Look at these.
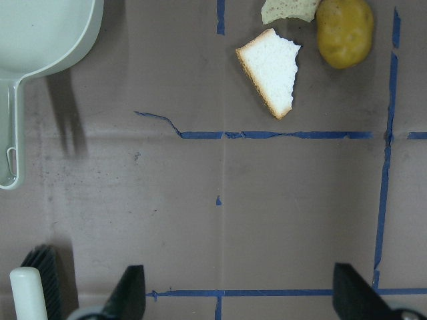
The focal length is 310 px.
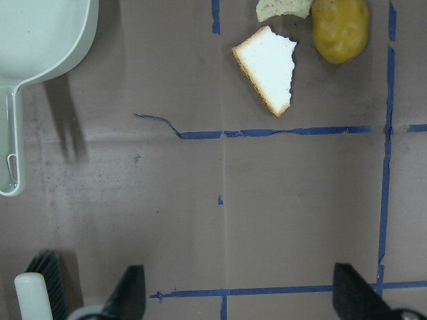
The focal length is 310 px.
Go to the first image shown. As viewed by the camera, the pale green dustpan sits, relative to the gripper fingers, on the left.
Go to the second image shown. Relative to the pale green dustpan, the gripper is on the right.
